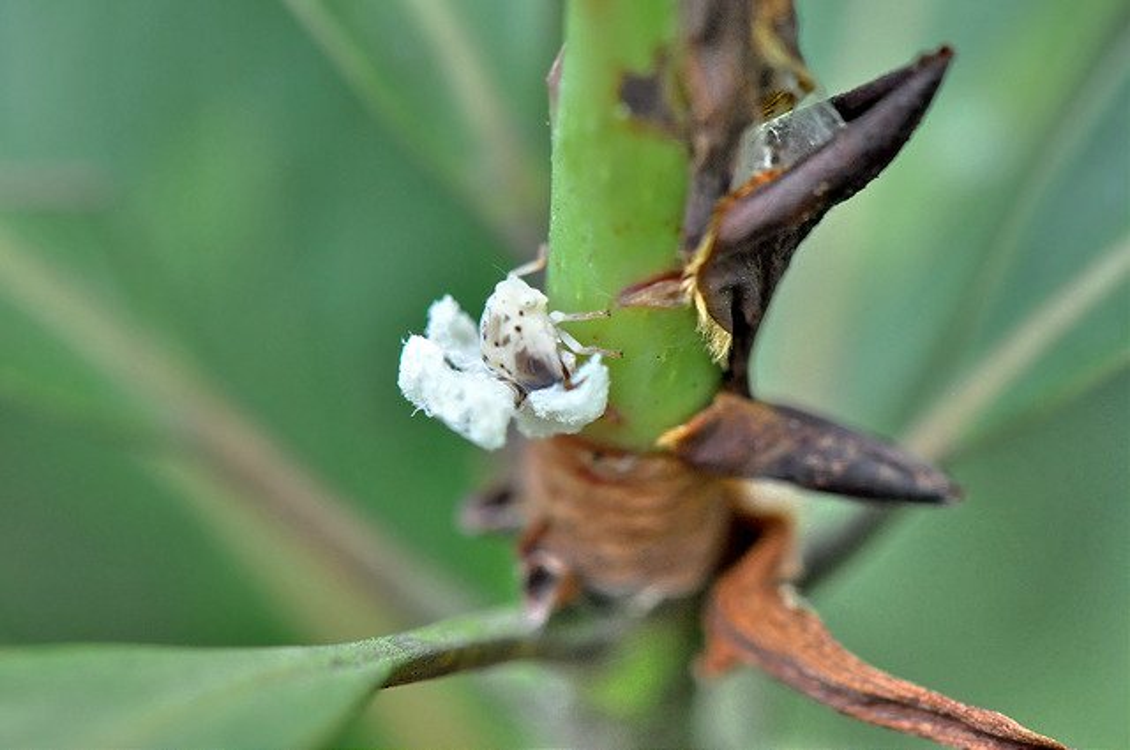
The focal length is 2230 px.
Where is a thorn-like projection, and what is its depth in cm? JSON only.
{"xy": [804, 203], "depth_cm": 7.5}
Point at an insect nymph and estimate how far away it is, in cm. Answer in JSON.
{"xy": [530, 336], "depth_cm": 8.0}
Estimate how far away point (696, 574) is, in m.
0.10
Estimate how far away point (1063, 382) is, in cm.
10.7
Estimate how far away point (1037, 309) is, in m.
0.11
